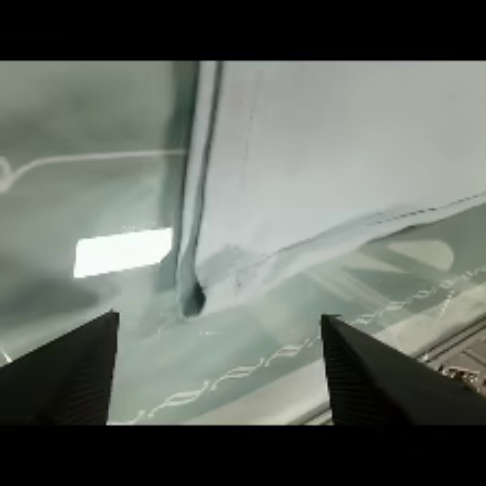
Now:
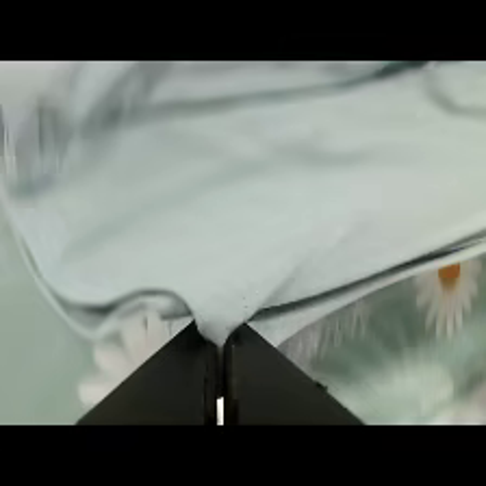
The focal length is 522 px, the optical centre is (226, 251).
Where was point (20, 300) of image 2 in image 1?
out of view
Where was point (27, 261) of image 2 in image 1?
out of view
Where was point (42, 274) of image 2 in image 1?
out of view
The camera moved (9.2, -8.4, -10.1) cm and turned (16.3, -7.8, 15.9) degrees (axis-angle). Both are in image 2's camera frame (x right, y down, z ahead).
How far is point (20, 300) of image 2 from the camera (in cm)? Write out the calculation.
Match in image 1: out of view, so can't triangulate
Estimated depth ≈ 25.1 cm
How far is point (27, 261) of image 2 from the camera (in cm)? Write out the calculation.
Match in image 1: out of view, so can't triangulate
Estimated depth ≈ 25.2 cm
